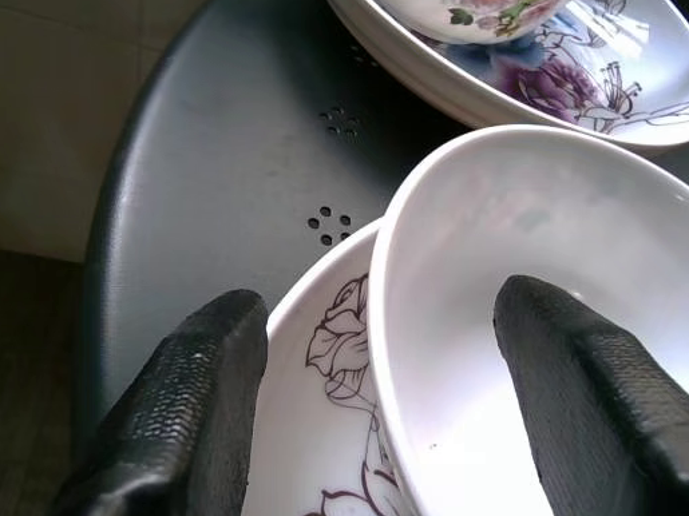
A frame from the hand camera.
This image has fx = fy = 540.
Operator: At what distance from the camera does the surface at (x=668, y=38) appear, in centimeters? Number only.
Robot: 27.2
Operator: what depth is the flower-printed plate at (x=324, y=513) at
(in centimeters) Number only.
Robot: 11.9
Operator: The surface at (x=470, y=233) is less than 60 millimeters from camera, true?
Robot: No
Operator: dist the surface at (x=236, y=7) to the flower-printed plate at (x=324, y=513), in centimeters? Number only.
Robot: 18.8
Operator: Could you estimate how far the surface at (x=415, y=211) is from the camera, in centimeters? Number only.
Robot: 12.8
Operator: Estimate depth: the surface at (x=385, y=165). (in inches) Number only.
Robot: 7.7
